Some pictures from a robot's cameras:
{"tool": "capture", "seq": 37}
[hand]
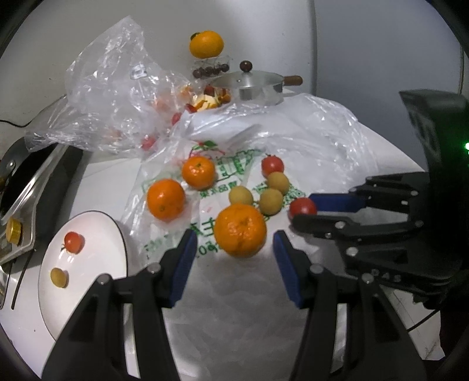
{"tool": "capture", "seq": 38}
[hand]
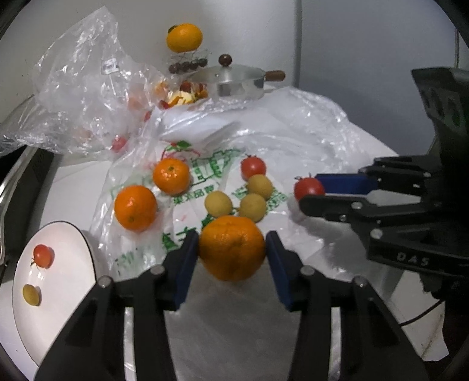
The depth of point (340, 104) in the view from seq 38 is 446 mm.
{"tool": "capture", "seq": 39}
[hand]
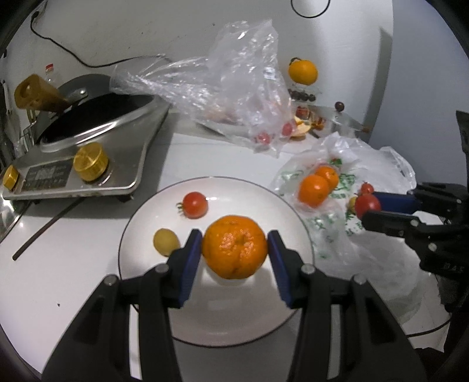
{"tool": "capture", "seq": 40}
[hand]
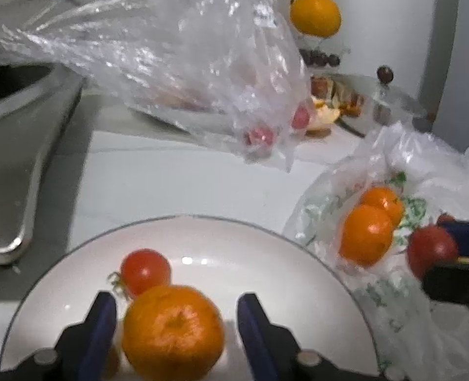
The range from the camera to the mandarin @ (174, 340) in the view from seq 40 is 96 mm.
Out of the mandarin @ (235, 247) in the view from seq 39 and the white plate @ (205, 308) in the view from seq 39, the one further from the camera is the white plate.
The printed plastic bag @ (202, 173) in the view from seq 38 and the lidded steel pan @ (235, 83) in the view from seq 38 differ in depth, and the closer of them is the printed plastic bag.
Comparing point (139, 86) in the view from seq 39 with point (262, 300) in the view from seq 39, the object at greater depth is point (139, 86) in the view from seq 39.
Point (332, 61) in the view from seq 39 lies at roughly 521 mm from the camera.
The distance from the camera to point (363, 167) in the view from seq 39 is 276 mm.
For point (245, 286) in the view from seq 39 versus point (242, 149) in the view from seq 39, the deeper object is point (242, 149) in the view from seq 39.
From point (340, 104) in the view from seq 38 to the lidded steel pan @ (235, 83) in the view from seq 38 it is 356 mm.
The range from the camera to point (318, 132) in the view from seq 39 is 415 mm.
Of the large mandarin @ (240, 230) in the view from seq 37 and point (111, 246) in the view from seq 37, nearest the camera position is the large mandarin @ (240, 230) in the view from seq 37.
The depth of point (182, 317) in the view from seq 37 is 119 mm.
